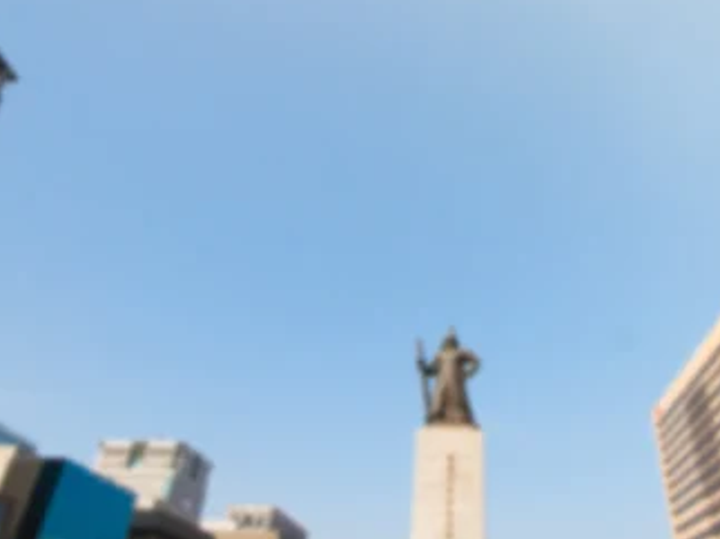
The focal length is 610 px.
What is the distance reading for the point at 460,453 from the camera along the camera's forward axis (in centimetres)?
1790

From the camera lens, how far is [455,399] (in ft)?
63.8

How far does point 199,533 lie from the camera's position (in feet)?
233

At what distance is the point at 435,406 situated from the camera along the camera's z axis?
19.6m

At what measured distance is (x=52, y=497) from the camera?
5290 cm

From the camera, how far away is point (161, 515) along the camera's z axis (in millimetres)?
66497

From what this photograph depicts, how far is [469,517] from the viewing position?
670 inches

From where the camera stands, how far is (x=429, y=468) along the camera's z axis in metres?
17.8

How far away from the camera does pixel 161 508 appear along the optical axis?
68.0 m
